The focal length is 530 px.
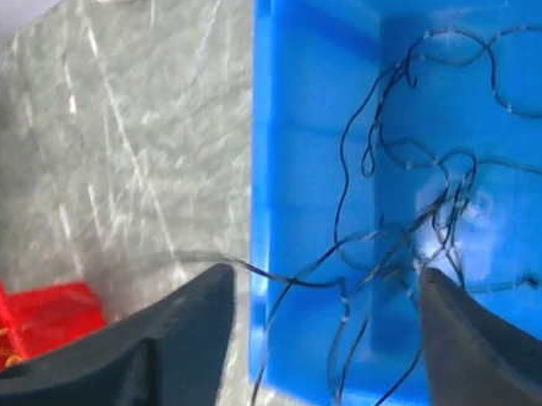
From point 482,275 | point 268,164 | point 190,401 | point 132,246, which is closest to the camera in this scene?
point 190,401

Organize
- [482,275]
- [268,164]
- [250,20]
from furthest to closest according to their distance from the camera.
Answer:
1. [250,20]
2. [482,275]
3. [268,164]

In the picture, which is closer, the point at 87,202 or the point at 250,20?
the point at 250,20

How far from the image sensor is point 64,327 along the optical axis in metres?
0.425

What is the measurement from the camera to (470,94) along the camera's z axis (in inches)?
11.05

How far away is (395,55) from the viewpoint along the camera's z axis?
0.974ft

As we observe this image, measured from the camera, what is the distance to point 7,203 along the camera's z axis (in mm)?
535

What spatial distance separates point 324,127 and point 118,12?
25.8 centimetres

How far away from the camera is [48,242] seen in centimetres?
50.3

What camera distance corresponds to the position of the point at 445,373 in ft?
0.331

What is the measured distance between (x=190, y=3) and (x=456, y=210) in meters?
0.248

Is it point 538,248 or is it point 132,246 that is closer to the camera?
point 538,248

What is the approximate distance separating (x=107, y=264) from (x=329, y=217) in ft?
0.836

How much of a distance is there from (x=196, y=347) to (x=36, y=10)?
46.8 centimetres

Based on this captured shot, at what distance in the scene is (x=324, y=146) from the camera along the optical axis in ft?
0.868

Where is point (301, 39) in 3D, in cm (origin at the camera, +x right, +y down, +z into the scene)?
(1.5, -7.4, 24.2)

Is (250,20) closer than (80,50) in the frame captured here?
Yes

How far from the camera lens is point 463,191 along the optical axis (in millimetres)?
286

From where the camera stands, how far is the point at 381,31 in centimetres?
29.4

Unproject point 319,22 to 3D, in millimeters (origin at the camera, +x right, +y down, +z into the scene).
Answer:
(24, -85, 251)

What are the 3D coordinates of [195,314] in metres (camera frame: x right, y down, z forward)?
(-0.015, 0.023, 0.112)

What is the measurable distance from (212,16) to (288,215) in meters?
0.208

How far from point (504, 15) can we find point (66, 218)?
388 mm
